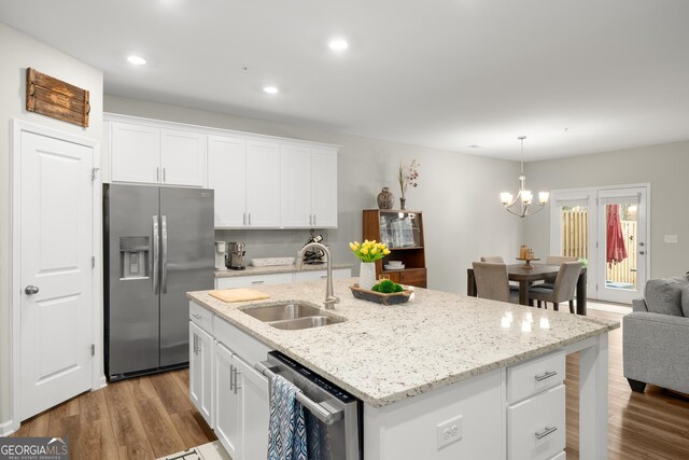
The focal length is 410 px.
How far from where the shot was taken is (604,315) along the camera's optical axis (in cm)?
612

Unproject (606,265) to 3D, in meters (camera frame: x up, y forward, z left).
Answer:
(-0.60, 6.97, -4.46)

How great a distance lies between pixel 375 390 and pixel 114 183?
328 cm

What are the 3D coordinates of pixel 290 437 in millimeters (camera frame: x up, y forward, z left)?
(-676, 1331, 177)

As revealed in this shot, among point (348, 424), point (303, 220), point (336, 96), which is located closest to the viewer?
point (348, 424)

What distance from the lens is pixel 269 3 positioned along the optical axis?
7.91 feet

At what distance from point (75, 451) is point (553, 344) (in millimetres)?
2655

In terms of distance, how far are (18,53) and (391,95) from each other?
9.69 ft

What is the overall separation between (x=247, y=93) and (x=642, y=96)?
12.7 feet

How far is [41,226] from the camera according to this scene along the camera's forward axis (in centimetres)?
290

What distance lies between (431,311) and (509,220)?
6.37 meters

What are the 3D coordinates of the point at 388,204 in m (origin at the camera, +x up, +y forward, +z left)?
(0.36, 5.69, -0.61)

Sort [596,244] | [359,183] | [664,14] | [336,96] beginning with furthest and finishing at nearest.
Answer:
[596,244], [359,183], [336,96], [664,14]

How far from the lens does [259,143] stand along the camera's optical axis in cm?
453

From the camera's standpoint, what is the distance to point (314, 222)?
4.96m

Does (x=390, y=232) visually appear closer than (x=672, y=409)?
No

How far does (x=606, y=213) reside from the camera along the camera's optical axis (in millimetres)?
6941

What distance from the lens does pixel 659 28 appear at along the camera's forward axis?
268cm

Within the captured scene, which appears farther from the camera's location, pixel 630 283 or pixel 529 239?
pixel 529 239

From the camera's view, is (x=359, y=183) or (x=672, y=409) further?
(x=359, y=183)

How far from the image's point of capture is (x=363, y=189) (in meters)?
5.83

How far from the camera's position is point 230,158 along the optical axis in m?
4.32

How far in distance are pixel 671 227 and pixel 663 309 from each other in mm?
3940
